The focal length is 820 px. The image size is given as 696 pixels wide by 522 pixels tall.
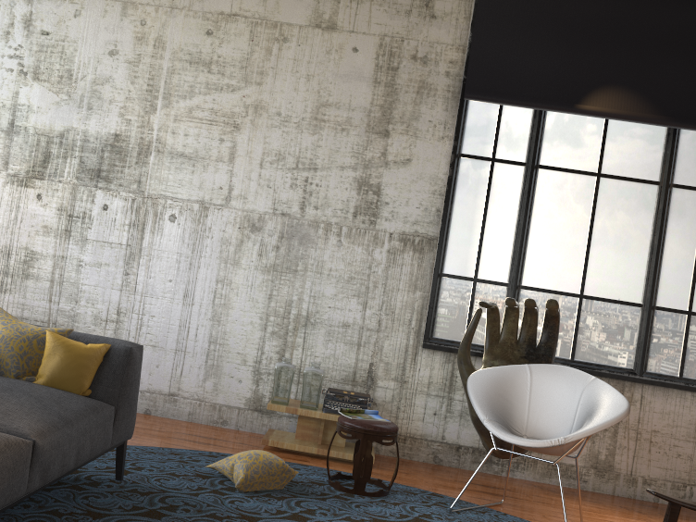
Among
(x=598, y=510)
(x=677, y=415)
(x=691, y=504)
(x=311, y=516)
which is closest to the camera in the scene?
(x=691, y=504)

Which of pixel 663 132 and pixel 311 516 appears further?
pixel 663 132

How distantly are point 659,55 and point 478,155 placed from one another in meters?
1.67

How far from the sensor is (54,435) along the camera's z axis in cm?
361

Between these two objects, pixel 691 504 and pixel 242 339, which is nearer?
pixel 691 504

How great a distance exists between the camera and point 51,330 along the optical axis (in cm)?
444

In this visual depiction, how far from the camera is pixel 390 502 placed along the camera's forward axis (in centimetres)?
536

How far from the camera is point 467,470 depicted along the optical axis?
6854 mm

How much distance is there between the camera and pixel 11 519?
3805 millimetres

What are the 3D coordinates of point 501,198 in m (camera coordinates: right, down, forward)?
(1.30, -0.53, 7.06)

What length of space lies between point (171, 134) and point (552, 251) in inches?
134

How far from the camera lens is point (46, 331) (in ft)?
14.4

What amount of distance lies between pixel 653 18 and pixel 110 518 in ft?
18.9

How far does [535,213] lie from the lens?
23.1 ft

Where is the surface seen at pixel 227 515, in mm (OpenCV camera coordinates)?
(-661, 1389, 4470)

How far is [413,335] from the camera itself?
273 inches

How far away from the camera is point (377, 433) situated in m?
5.42

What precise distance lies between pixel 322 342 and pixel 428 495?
1711 mm

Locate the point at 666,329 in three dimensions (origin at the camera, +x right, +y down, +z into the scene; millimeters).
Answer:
(2648, 565, 7003)

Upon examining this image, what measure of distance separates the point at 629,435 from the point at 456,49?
3.51 meters

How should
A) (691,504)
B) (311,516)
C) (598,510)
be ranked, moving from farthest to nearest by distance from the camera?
1. (598,510)
2. (311,516)
3. (691,504)

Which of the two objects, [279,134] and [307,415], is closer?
[307,415]

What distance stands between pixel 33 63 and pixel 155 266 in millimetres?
2103
